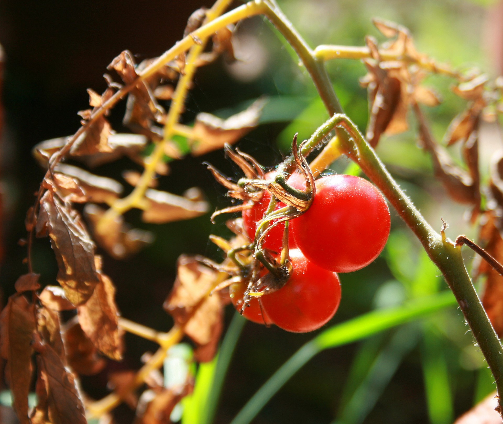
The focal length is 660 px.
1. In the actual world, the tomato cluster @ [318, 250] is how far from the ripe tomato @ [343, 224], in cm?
about 0.9 cm
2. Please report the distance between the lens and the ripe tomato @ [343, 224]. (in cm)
about 16.7 cm
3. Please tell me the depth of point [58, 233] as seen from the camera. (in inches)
about 6.7 in
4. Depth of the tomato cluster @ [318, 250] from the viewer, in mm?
about 169 mm
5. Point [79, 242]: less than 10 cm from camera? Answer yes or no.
no
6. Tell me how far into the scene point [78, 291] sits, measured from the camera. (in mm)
about 171 mm
